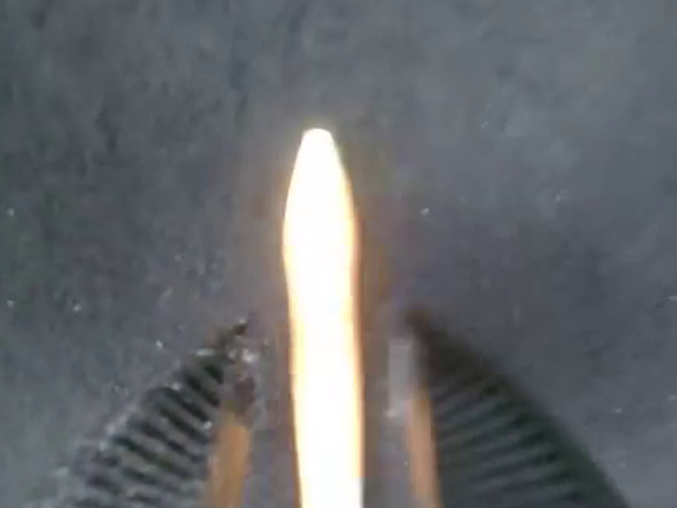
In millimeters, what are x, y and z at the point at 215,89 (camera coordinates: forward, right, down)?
(120, -20, -27)

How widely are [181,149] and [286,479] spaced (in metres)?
0.071

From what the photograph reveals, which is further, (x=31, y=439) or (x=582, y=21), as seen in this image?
(x=31, y=439)

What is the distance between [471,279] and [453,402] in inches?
1.20

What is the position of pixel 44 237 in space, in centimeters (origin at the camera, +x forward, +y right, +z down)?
(13.2, -5.2, -0.3)

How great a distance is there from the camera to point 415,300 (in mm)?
134

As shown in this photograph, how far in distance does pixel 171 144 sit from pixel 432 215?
4.6 cm

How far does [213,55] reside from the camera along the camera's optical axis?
118 mm

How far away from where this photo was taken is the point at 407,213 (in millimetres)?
127

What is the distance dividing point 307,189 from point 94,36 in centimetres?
4.1

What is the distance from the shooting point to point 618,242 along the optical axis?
12.8 centimetres

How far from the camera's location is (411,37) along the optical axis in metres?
0.115

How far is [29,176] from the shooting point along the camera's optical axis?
0.418 feet

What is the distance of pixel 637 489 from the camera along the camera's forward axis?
15.0 centimetres

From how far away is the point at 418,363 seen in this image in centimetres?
11.8
